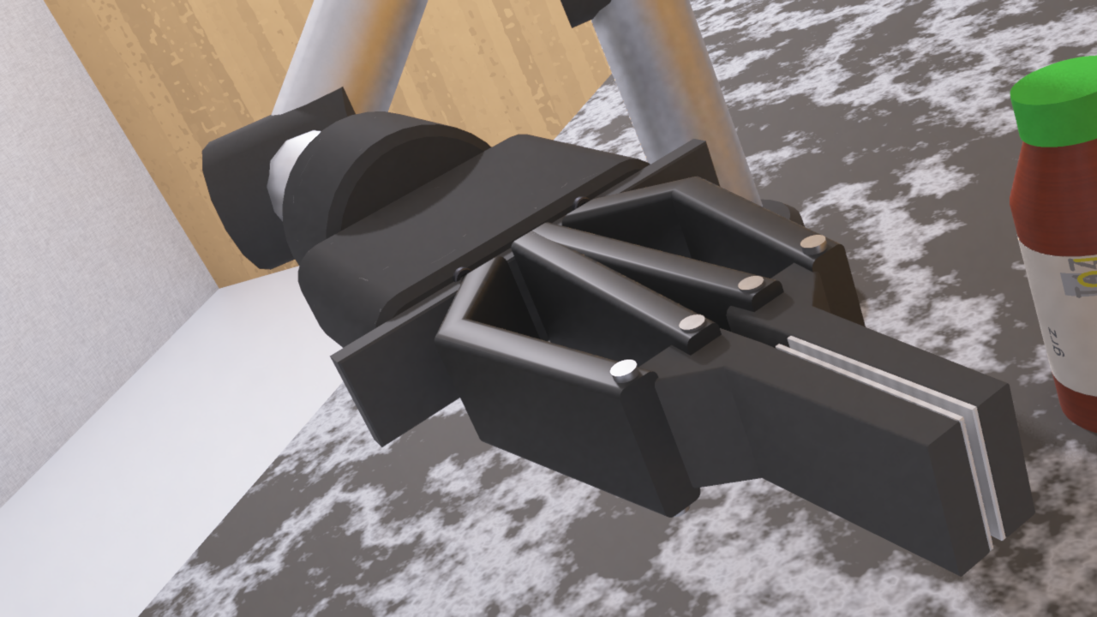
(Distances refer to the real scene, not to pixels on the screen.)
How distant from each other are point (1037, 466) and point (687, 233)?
0.549 ft

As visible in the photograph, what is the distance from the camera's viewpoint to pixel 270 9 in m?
3.020

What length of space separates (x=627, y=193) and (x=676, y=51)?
20.5cm

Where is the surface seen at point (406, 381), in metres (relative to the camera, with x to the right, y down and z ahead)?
(-0.031, 0.016, 0.243)

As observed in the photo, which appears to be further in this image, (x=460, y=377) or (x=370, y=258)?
(x=370, y=258)

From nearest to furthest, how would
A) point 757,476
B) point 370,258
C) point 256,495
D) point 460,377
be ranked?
point 757,476, point 460,377, point 370,258, point 256,495

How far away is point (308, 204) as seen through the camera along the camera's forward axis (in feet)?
1.033

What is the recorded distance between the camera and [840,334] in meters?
0.176

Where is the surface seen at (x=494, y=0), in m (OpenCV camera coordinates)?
(-0.137, -0.790, 2.834)

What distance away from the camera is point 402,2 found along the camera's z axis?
0.407 meters

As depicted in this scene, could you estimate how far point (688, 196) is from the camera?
0.238 meters

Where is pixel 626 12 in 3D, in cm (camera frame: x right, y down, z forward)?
(3.0, -11.5, 43.1)

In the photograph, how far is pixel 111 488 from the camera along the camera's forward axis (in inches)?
101.06

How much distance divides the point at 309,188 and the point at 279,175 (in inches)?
2.58

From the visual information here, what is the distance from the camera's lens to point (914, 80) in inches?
25.68

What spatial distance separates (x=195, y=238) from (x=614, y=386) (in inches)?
139.06

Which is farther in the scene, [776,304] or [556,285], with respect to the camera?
[556,285]

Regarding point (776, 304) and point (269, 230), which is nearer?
point (776, 304)

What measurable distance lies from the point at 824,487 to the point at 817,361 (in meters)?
0.020

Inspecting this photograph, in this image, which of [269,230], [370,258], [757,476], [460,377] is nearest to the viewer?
[757,476]

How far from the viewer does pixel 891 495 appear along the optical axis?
0.159 meters

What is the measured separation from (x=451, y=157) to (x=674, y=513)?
14.9 cm

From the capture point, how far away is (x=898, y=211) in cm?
52.1
